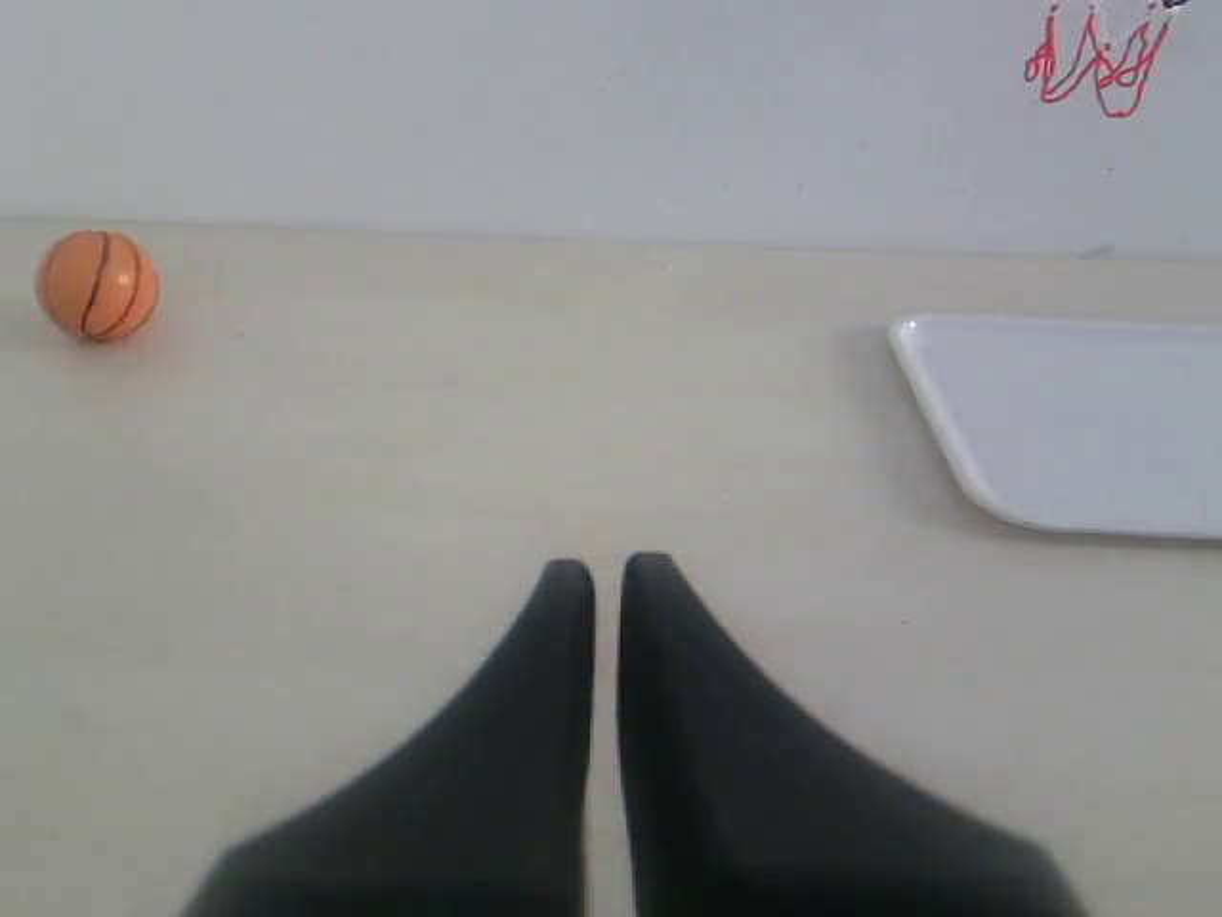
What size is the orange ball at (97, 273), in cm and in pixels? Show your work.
Real span: about 5.8 cm
Edge pixels: (97, 232), (97, 341)
Span in pixels = 341 - 232 = 109 px
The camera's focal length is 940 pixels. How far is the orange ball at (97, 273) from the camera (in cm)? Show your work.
Depth = focal length * real span / span in pixels = 940 * 5.8 / 109 = 50.0 cm
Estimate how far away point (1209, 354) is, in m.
0.57
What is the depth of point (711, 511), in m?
0.43
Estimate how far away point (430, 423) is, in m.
0.48
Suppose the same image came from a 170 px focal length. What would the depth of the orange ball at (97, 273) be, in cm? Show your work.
Depth = focal length * real span / span in pixels = 170 * 5.8 / 109 = 9.0 cm
